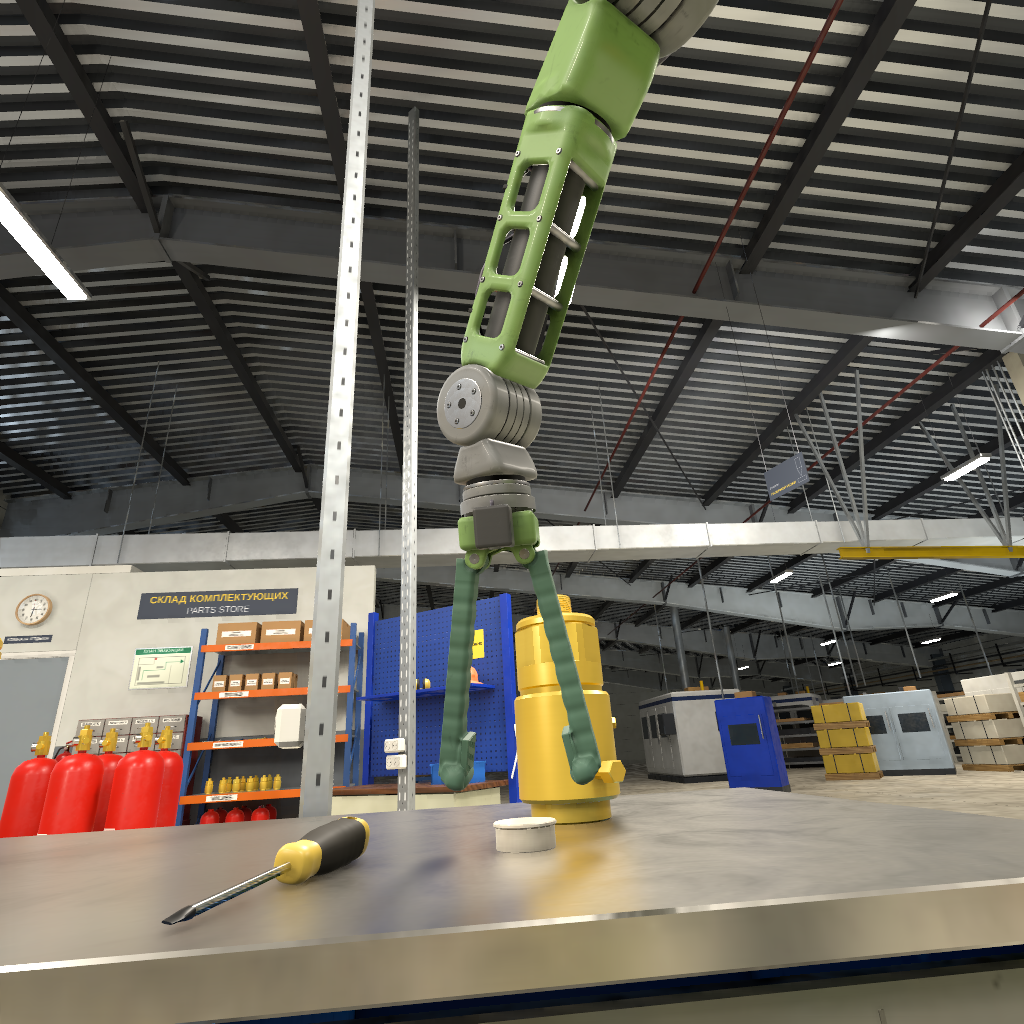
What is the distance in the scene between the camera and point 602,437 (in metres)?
9.767

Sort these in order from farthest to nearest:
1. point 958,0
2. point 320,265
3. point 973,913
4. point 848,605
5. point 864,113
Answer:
point 848,605 → point 320,265 → point 864,113 → point 958,0 → point 973,913

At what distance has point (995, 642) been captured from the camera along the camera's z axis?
2013.2cm

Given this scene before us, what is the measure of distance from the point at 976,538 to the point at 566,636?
9703mm

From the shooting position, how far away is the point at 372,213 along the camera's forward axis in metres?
5.936

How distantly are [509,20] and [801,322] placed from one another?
379.4cm

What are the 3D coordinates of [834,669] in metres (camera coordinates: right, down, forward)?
(15.135, 7.392, 27.597)

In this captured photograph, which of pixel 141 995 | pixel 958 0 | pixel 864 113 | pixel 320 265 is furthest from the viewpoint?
pixel 320 265

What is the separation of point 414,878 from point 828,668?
104.401ft

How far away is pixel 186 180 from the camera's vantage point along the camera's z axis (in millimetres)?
5694

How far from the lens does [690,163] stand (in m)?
5.297

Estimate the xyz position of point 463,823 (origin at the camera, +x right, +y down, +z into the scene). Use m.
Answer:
(-0.057, 0.367, 0.693)

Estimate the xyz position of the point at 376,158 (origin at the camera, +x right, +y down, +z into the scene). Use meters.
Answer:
(-1.235, -3.223, 5.361)

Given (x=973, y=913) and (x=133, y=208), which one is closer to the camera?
(x=973, y=913)

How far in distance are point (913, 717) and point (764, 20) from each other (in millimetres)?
13402

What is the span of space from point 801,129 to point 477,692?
5289 mm

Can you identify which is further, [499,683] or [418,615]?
[418,615]

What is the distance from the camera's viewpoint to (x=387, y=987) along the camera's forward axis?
266 millimetres

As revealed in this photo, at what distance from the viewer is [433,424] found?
964.2 cm

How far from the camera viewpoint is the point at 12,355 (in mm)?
7439

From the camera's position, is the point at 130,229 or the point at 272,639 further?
the point at 130,229

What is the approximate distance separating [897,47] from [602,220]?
2521 mm

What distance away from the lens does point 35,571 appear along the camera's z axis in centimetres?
580.1
